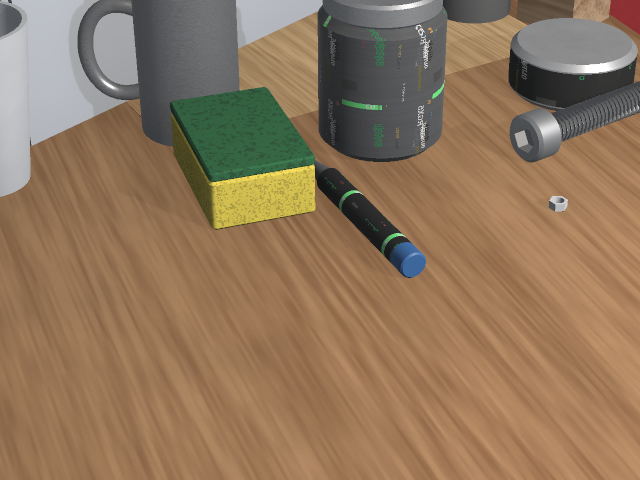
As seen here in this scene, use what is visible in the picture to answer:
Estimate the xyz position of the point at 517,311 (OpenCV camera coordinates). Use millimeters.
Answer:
(104, 38, 716)

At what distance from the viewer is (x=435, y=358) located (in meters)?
0.682

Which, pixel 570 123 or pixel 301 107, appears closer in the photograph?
pixel 570 123

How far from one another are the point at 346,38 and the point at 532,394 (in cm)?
26.1

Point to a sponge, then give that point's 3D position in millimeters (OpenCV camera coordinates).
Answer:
[242,157], at (-44, -47, 779)

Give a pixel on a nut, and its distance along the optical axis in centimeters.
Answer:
(558, 203), 79.9 centimeters

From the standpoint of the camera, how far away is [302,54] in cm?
98.7

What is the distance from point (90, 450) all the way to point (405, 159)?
31.6 centimetres

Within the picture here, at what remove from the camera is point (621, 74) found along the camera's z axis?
2.946 ft

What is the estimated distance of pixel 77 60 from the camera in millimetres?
877

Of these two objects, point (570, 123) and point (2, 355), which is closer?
point (2, 355)

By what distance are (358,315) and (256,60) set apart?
32.1 cm

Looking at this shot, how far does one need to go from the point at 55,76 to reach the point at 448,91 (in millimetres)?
266

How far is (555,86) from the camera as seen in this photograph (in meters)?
0.896

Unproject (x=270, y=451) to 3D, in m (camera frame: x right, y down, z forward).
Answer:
(-0.023, 0.097, 0.624)

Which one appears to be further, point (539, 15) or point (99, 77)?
point (539, 15)

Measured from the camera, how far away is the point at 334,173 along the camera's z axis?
2.652 ft

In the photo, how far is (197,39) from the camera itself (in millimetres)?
830

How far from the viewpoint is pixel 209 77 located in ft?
2.778
